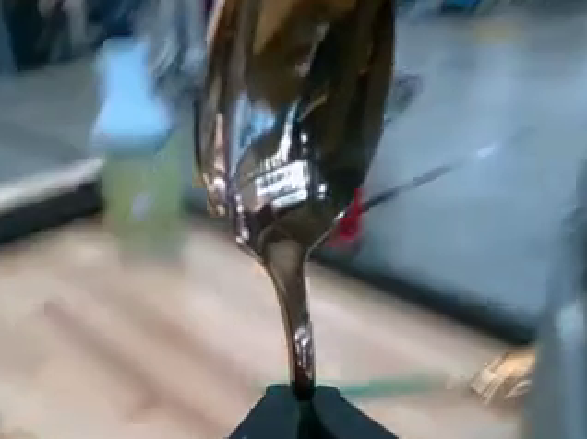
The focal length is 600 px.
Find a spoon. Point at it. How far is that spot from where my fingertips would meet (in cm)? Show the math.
Where the fingertips would meet: pixel (306, 412), depth: about 10.9 cm
Spoon: pixel (292, 111), depth: about 9.8 cm
Forward = object depth - fingertip depth = 9.8 - 10.9 = -1.1 cm
Right of the fingertips: about -0.3 cm
Down from the fingertips: about -5.1 cm
Total distance = sqrt(forward^2 + right^2 + down^2) = sqrt((-1.1)^2 + (-0.3)^2 + (-5.1)^2) = 5.2 cm
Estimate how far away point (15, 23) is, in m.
4.75
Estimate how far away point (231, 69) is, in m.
0.10
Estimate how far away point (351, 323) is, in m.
0.47
